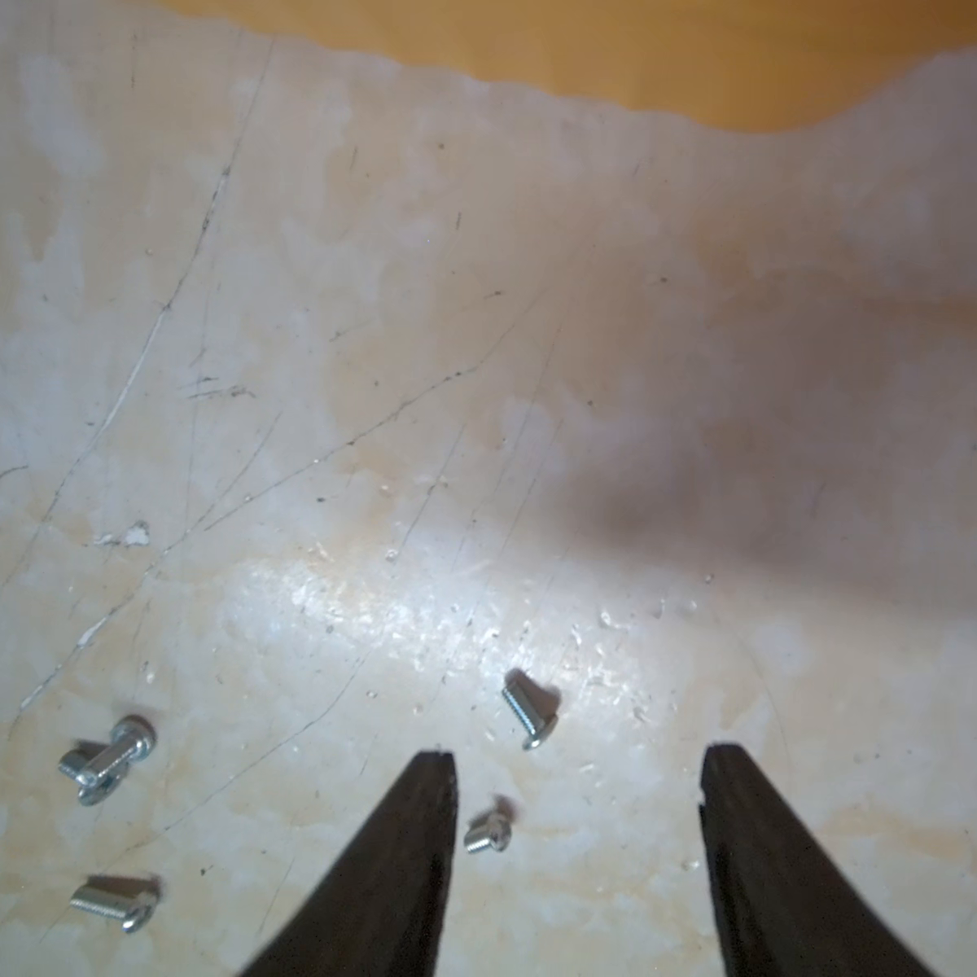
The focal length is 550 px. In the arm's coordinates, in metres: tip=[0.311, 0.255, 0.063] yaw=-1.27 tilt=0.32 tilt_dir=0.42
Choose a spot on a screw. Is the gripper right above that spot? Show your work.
Screw: at (97, 900)
Going straight down, the gripper lands at: (580, 655)
Offset right in the picture ~ -0.144 m
Offset up in the picture ~ -0.076 m
Picture right, in the arm's axes = (cos(yaw), sin(yaw)) = (cos(-1.27), sin(-1.27)) = (0.296, -0.955)
Picture up, in the arm's axes = (-sin(yaw), cos(yaw)) = (0.955, 0.296)
Move = offset right * picture right + offset up * picture up = -0.144 * (0.296, -0.955) + (-0.076) * (0.955, 0.296) = (-0.115, 0.115) m
New position = tip + move = (0.311, 0.255) + (-0.115, 0.115) = (0.196, 0.370) m
Length of the move = sqrt((-0.115)**2 + 0.115**2) = 0.163 m
Lined up (within 0.02 m)? 0.163 >= 0.02, so no
